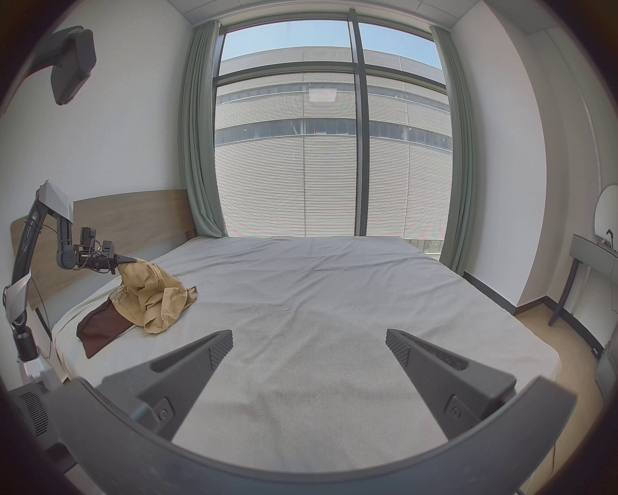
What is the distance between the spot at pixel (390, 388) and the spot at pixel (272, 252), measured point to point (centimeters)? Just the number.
94.4

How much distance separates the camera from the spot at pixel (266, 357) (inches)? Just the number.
13.9

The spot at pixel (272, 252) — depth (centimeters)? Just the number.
107.1

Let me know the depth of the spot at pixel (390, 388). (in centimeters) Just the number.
25.5

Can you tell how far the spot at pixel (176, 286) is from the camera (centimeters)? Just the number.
54.1

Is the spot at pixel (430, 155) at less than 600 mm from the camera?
No.

